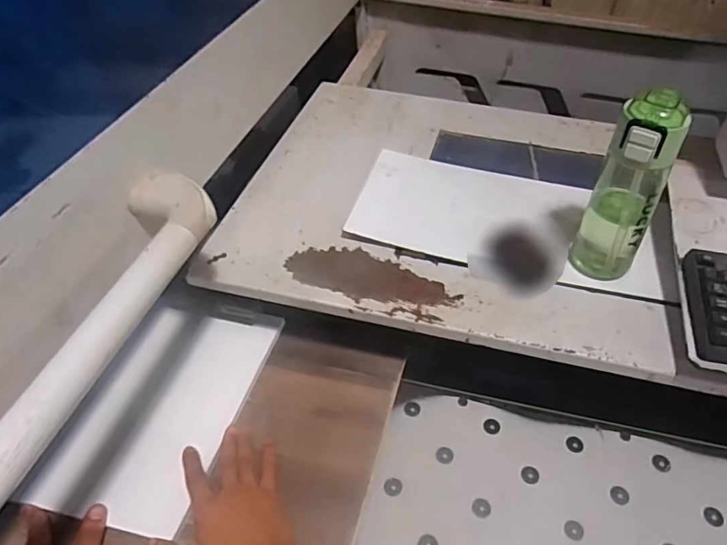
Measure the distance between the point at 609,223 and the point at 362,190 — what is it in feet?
1.076

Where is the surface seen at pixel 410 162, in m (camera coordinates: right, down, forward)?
(0.072, -0.164, 0.780)

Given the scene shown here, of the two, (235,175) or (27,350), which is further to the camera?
(235,175)

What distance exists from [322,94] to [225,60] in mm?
294

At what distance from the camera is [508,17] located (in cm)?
104.3

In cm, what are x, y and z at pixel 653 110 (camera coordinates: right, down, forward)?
(28.3, -15.7, 48.7)

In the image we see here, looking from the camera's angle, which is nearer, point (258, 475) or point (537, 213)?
point (258, 475)

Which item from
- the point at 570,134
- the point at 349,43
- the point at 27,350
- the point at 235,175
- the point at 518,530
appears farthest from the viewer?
the point at 349,43

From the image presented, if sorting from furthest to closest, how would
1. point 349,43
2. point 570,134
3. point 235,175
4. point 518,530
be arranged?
point 349,43 → point 235,175 → point 570,134 → point 518,530

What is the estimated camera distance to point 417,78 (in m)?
1.252

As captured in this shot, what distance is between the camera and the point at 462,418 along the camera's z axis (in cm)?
64.0

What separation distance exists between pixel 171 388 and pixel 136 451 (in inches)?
3.22

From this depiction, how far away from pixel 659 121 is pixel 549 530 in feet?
1.434

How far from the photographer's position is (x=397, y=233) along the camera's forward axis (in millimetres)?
687

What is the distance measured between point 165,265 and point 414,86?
943 millimetres

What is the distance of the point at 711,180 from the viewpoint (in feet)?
2.103

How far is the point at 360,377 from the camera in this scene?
68.3cm

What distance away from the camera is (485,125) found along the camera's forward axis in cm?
85.3

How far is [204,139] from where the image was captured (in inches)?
25.63

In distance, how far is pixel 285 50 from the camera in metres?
0.774

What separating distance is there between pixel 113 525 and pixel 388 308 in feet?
1.204

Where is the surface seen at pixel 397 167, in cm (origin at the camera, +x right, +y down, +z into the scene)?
(5.2, -15.6, 77.3)

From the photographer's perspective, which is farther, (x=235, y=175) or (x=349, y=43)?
(x=349, y=43)
